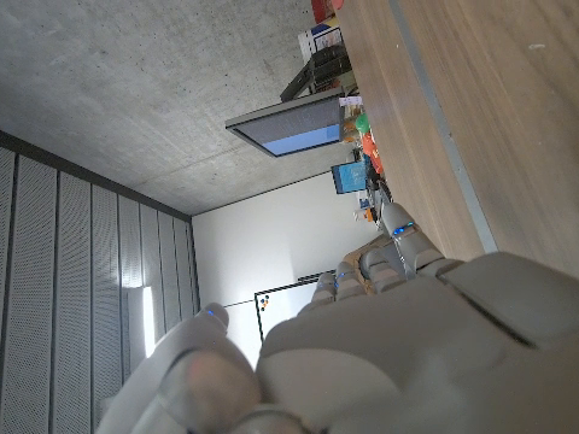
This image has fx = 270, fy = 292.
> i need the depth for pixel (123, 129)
Pixel (123, 129) sits about 141.8 centimeters away.
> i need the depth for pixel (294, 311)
Pixel (294, 311) sits about 190.5 centimeters away.
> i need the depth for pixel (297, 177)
Pixel (297, 177) sits about 242.6 centimeters away.
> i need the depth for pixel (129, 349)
Pixel (129, 349) sits about 158.6 centimeters away.
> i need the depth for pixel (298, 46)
Pixel (298, 46) sits about 122.5 centimeters away.
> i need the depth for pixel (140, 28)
Pixel (140, 28) sits about 99.2 centimeters away.
